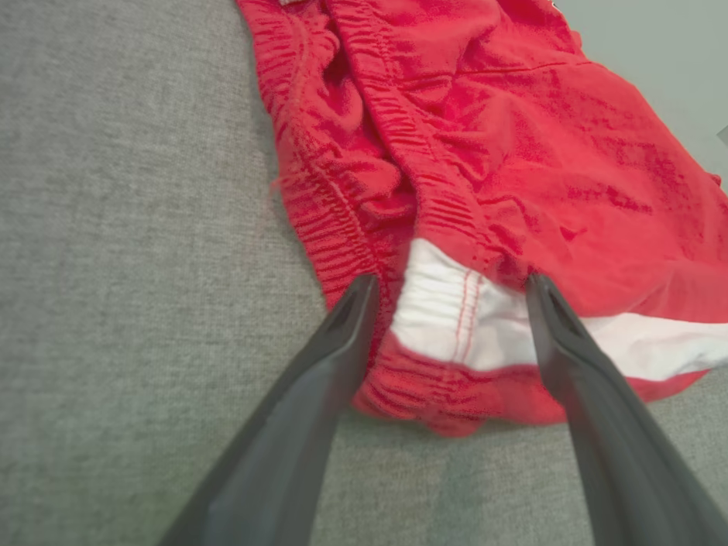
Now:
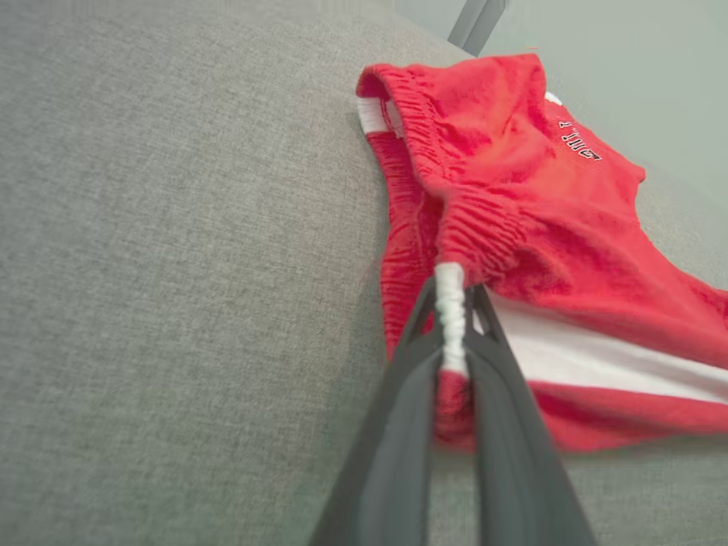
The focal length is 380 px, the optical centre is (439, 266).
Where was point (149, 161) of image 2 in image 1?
out of view
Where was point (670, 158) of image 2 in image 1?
[641, 64]
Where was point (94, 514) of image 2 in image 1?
out of view
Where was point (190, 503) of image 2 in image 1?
out of view
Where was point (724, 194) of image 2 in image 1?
[697, 102]
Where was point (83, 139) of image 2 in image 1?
out of view
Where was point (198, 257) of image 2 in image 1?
out of view
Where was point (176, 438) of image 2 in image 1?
out of view
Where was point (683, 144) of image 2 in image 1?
[655, 46]
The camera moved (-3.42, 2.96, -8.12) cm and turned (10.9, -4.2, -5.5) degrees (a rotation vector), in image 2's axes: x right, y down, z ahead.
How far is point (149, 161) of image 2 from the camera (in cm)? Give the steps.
Same point in image 1: out of view, so can't triangulate
Depth by eye ≈ 14.0 cm
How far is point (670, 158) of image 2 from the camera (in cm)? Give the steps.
Same point in image 1: (641, 64)
Lens distortion: small
Without the rotation = (641, 64) rotated by (-10.9, 4.2, 5.5) degrees = (676, 163)
Disparity in x = 676 − 670 = 6 px, too small to triangulate
Depth by eye ≈ 91.4 cm
